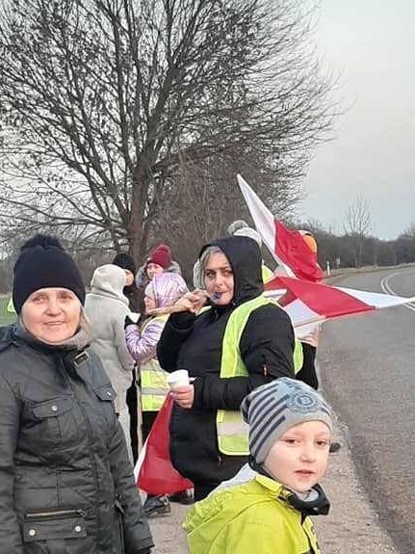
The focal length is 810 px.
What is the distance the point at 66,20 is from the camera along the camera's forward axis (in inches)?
750

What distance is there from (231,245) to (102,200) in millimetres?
17167

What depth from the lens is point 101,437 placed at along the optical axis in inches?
104

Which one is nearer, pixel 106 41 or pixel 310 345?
pixel 310 345

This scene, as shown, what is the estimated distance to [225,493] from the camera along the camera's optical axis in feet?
7.58

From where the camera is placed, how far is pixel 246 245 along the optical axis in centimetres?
352

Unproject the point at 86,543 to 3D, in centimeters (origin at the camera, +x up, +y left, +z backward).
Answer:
(-86, 39, -254)

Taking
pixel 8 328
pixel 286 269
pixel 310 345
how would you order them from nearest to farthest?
pixel 8 328 < pixel 286 269 < pixel 310 345

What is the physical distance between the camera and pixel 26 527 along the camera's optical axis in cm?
246

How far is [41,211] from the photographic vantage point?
20132 millimetres

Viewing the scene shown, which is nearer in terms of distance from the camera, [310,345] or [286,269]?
[286,269]

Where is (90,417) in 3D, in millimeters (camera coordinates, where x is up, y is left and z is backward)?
(-465, 386, -2641)

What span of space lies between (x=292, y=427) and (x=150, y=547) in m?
0.94

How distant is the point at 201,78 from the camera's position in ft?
65.0

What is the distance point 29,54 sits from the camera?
749 inches

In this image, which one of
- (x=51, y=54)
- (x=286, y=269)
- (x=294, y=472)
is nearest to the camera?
(x=294, y=472)

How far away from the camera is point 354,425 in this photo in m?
9.35

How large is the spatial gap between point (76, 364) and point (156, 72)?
59.0ft

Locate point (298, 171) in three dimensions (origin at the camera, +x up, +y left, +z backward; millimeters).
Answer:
(2628, -2246, -20428)

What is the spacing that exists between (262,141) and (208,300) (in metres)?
16.6

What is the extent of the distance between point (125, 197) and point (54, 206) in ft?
5.93

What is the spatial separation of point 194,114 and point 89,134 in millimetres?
2593

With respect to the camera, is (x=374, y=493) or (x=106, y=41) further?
(x=106, y=41)
